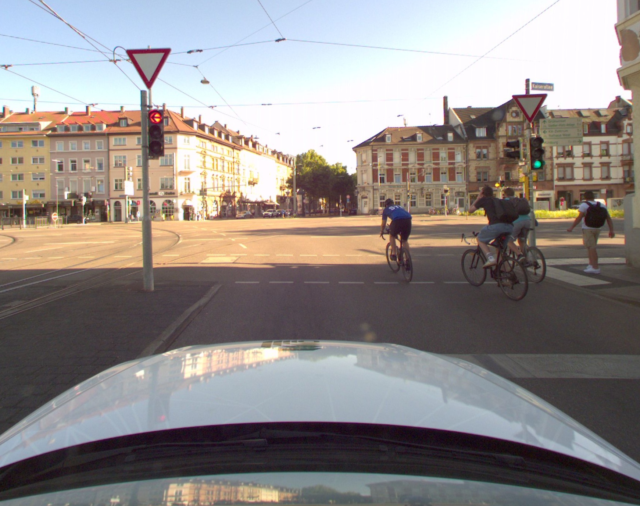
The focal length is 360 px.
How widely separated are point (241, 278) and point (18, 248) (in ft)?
38.7

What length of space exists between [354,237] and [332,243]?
2449 millimetres

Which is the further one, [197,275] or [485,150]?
[485,150]

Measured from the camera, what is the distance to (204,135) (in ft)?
189

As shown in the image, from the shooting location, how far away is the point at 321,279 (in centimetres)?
748

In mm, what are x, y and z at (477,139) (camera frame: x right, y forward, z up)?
(24855, 57796, 18053)

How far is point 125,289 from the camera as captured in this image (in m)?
6.14

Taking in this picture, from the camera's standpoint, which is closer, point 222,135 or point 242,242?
point 242,242

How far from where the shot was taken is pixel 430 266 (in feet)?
30.4

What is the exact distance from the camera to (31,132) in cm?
5190

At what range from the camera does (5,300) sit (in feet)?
17.7

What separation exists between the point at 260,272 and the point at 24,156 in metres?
66.5

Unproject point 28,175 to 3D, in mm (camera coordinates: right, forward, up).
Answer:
(-47757, 52806, 12283)

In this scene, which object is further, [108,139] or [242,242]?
[108,139]

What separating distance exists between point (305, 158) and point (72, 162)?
40310mm

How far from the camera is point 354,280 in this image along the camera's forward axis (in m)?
7.54

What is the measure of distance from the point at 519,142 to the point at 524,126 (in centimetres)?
5841

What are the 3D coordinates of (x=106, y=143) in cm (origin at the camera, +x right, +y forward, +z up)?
(-3496, 5333, 1748)

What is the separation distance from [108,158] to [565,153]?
242ft

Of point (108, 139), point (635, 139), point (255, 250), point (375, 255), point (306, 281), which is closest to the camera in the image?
point (306, 281)

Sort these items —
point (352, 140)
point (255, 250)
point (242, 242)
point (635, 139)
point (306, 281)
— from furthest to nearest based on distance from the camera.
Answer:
point (352, 140) > point (242, 242) > point (255, 250) > point (635, 139) > point (306, 281)

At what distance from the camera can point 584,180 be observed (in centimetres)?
6028

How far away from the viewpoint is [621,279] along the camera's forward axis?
738 cm
